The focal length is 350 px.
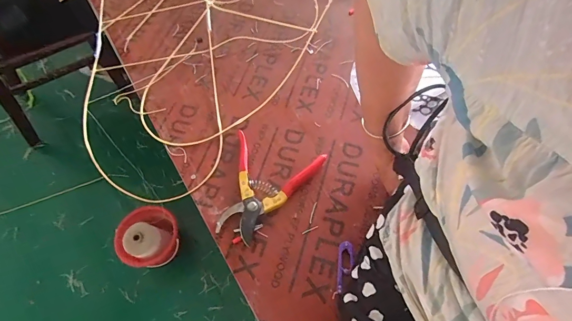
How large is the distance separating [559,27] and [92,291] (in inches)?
52.42

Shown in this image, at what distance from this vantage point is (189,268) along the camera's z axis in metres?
1.181

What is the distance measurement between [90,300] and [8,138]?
32.73 inches

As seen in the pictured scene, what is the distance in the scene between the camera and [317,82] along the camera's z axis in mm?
661

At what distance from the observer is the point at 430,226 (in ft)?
1.029

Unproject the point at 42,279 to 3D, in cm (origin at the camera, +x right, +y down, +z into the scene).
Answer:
(-79.8, 39.1, 114.4)

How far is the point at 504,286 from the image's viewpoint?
0.168 metres

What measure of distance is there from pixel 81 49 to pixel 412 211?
1390 mm

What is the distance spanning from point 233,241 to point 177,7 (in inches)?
21.41

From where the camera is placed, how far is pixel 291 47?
702 mm

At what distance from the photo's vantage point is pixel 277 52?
27.58 inches

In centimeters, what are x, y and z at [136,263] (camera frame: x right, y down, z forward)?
(-45.6, 31.4, 106.3)

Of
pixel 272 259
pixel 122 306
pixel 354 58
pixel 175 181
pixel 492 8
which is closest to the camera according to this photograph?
pixel 492 8

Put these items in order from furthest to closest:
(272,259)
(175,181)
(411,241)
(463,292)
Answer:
1. (175,181)
2. (272,259)
3. (411,241)
4. (463,292)

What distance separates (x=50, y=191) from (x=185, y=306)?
70.7 cm

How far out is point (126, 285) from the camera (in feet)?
3.766

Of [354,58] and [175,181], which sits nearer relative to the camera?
[354,58]

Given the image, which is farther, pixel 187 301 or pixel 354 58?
pixel 187 301

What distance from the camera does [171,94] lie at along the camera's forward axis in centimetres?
66.3

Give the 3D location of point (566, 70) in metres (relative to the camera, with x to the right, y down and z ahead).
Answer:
(0.110, -0.036, 0.137)

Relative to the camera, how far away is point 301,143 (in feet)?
1.962

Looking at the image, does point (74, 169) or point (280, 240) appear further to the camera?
point (74, 169)

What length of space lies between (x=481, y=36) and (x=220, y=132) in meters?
0.482
